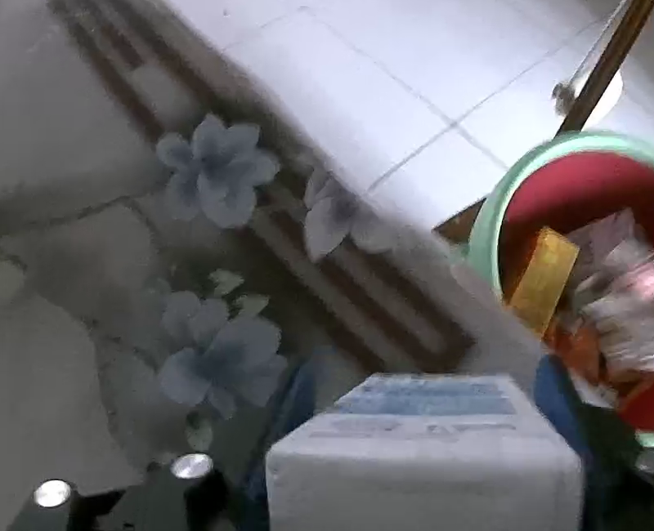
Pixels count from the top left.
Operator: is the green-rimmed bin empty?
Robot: No, it has stuff in it
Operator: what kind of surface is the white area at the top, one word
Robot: Tile
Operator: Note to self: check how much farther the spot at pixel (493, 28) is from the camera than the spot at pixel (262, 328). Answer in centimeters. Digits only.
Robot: 115.2
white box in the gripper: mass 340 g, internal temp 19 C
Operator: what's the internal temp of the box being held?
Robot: The box's internal temp is listed as 19 C.
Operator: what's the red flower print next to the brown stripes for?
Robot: The flowers printed by the brown stripes are bluish grey, not red, and I can't tell what they're for beyond decoration.
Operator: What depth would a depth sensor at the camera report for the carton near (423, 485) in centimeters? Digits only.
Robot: 7.2
